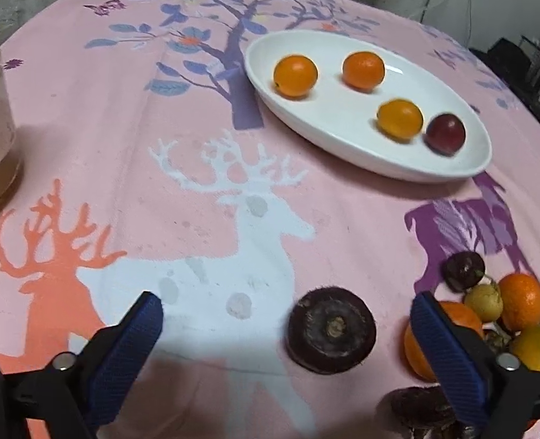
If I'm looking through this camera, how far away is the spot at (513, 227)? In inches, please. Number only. 9.1
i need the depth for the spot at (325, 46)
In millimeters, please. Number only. 333
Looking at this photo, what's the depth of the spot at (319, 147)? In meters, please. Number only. 0.237
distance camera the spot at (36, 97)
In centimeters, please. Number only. 21.3
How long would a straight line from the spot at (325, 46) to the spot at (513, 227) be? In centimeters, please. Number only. 28.8
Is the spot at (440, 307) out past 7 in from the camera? No.
